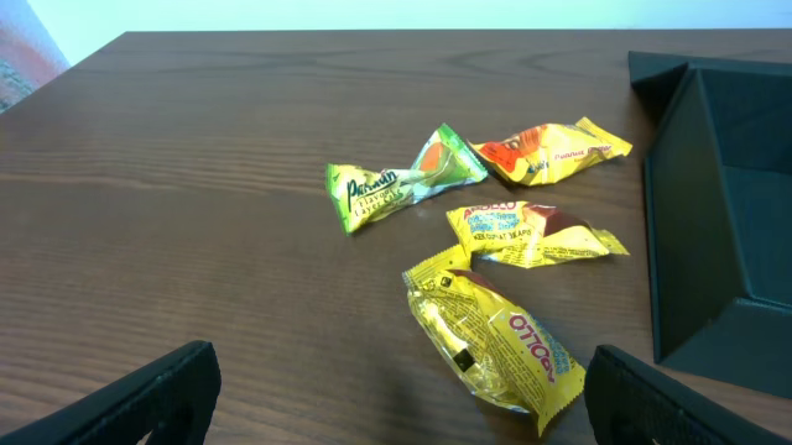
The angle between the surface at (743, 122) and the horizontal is 88 deg.
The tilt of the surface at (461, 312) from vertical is 54 deg.
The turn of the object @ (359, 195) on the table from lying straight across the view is 26 deg.
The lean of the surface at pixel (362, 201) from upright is 46 deg.
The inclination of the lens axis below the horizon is 46 deg.
